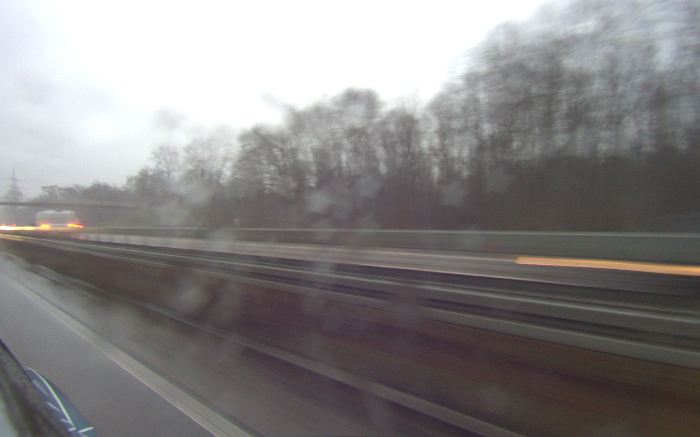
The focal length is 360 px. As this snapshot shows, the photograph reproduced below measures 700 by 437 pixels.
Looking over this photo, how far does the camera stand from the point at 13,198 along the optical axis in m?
70.4

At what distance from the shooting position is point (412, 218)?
3.84 metres

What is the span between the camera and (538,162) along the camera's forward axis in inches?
1267

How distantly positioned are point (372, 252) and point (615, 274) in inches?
87.0

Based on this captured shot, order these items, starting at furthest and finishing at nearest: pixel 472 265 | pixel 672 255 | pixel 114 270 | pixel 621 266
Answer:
1. pixel 114 270
2. pixel 472 265
3. pixel 621 266
4. pixel 672 255

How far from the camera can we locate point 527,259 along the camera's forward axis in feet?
10.3

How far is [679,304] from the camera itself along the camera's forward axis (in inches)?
107

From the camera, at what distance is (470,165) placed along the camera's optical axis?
36.3 meters

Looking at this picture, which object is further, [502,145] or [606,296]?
[502,145]

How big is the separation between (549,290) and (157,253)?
7.50 meters

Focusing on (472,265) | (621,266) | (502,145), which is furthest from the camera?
(502,145)

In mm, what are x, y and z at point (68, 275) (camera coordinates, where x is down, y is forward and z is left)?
(1487, 9505, 7218)

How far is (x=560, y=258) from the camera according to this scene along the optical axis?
116 inches

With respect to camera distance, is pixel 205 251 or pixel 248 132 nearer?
pixel 248 132

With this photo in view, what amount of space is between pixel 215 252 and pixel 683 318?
724 cm

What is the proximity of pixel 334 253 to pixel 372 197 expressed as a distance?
3.00ft

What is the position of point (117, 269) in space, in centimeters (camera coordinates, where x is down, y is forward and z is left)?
(147, 1057, 659)

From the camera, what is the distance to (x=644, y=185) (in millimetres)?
2522

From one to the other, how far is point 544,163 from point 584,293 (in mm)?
32712

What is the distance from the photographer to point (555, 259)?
2.95m

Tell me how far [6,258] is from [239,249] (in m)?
17.7

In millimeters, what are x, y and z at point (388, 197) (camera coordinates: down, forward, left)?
(-216, 4104, -498)
